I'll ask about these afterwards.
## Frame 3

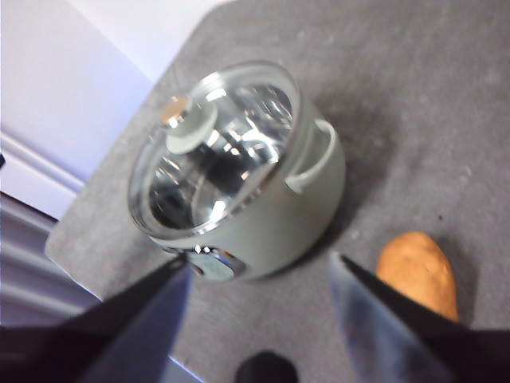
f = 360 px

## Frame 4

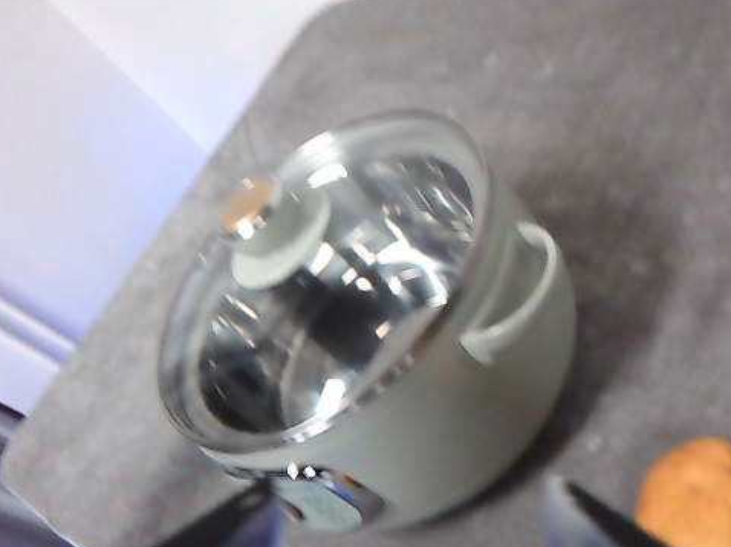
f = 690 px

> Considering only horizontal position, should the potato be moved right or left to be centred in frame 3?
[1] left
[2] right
1
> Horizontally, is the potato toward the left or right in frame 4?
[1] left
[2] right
2
